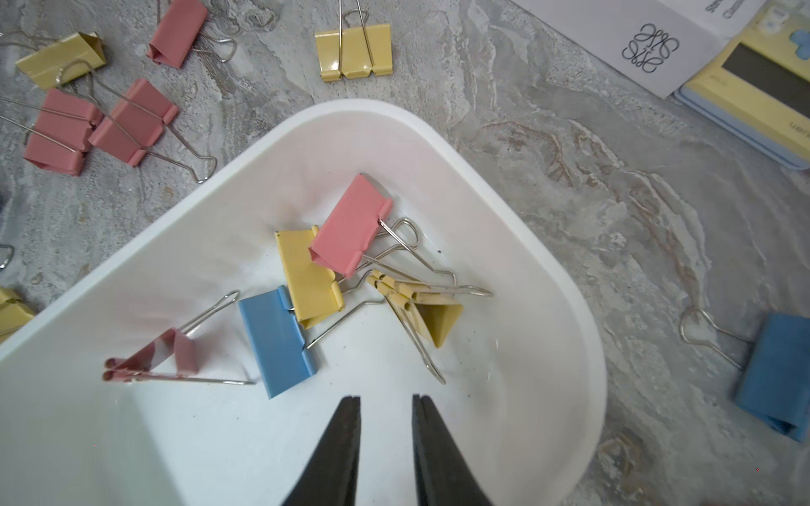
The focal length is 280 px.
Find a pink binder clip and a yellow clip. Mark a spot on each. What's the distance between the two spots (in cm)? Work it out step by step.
Pink binder clip: pixel (173, 343), depth ≈ 13.6 cm
Yellow clip: pixel (316, 296), depth ≈ 14.9 cm
Offset in the image plane ≈ 6.8 cm
Depth offset = 14.9 - 13.6 = 1.3 cm
Distance = sqrt(offset in the image plane^2 + depth offset^2) = sqrt(6.8^2 + 1.3^2) = 6.9 cm
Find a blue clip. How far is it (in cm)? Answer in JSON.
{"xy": [271, 324], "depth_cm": 15.7}
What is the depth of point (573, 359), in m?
0.106
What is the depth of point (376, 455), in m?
0.151
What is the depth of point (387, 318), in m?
0.164
